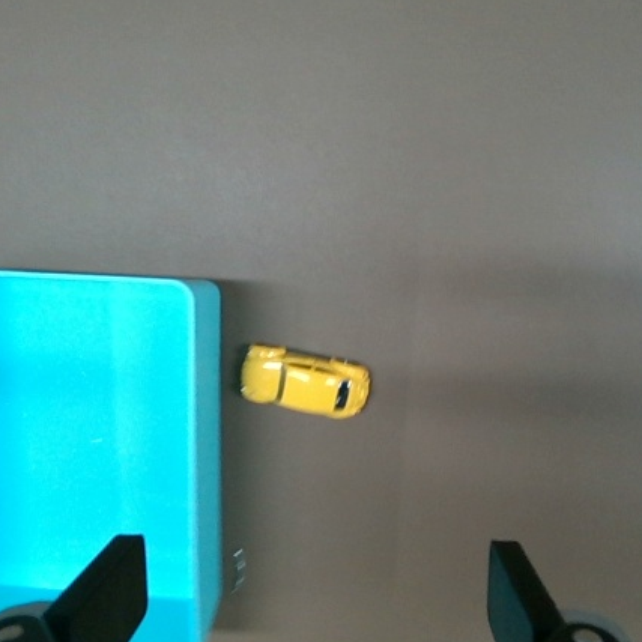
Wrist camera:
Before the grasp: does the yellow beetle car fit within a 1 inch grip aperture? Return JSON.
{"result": false}

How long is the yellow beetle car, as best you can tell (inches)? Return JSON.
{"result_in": 4}

